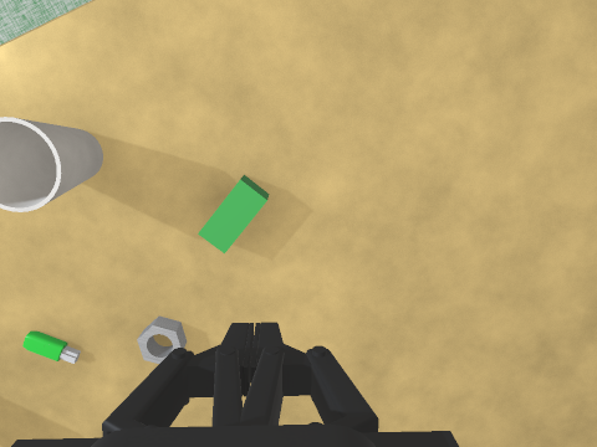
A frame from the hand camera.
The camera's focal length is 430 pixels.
The estimated depth of the nut seen at column 153, row 347 from the camera is 41.9 centimetres.
The estimated depth of the cup seen at column 29, row 162 from the camera is 34.8 centimetres.
The estimated depth of the block seen at column 234, row 214 from the camera is 36.6 centimetres.
The estimated depth of the plug seen at column 50, row 347 from the camera is 41.2 centimetres.
